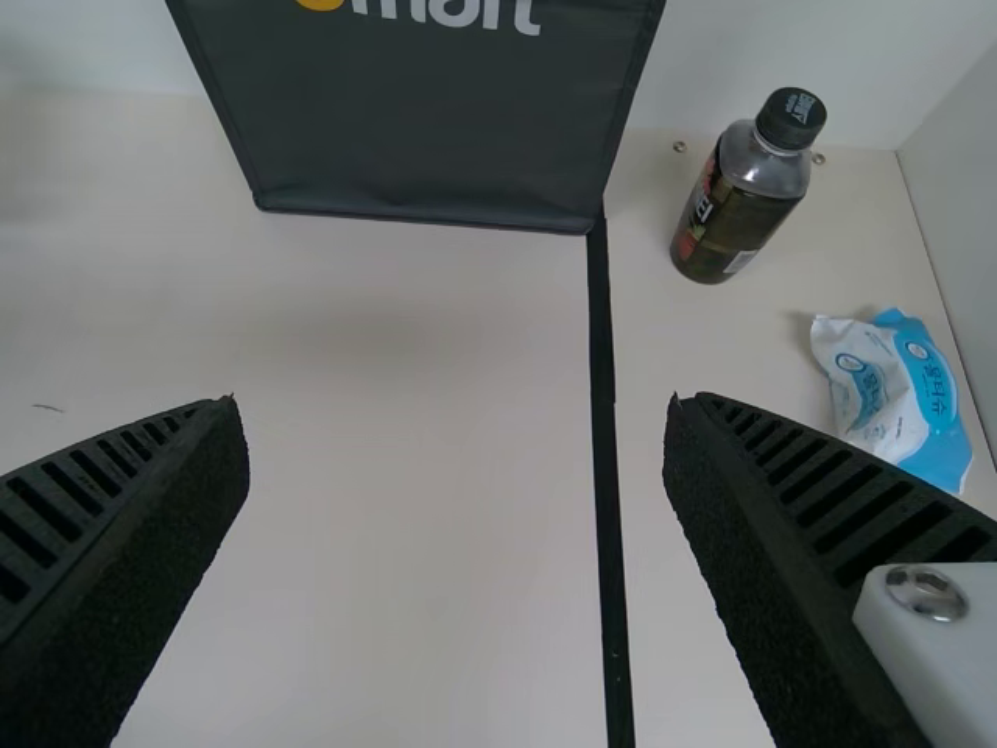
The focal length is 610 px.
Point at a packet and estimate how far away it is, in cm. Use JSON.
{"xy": [901, 399], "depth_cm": 42.0}
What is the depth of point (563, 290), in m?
0.513
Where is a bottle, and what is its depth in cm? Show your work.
Pixel: (742, 203)
Opposite edges: (703, 283), (800, 89)
Apparent size = sqrt((800 - 703)**2 + (283 - 89)**2) = 217 px
Actual size ~ 16.5 cm
Depth = focal length * actual size / apparent size = 610 * 16.5 / 217 = 46.4 cm
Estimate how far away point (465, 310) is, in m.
0.498
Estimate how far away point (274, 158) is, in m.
0.474
